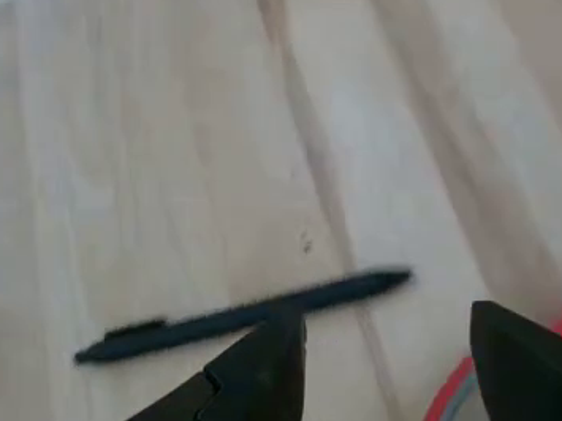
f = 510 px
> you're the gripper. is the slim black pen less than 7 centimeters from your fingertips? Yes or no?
no
